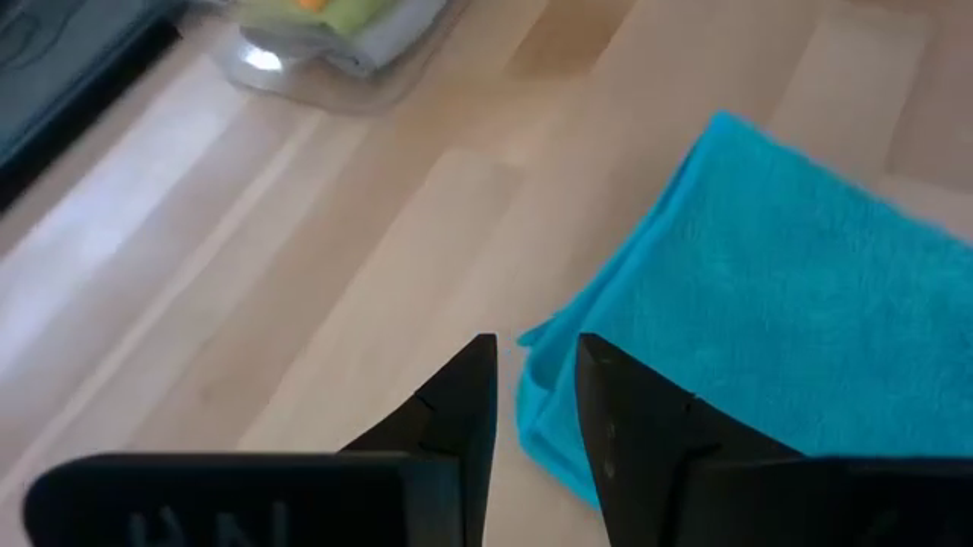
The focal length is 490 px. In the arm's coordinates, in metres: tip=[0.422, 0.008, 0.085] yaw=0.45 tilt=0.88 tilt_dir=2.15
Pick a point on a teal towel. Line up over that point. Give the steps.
Teal towel: at (779, 290)
Where the gripper would land: (553, 439)
Error right in the picture ≈ 0.089 m
Error up in the picture ≈ 0.050 m
Picture right, in the arm's axes = (cos(yaw), sin(yaw)) = (cos(0.45), sin(0.45)) = (0.900, 0.435)
Picture up, in the arm's axes = (-sin(yaw), cos(yaw)) = (-0.435, 0.900)
Move = error right * picture right + error up * picture up = 0.089 * (0.900, 0.435) + 0.050 * (-0.435, 0.900) = (0.058, 0.084) m
New position = tip + move = (0.422, 0.008) + (0.058, 0.084) = (0.480, 0.092) m
Length of the move = sqrt(0.058^2 + 0.084^2) = 0.102 m
Already lined up (within 0.02 m)? 0.102 >= 0.02, so no
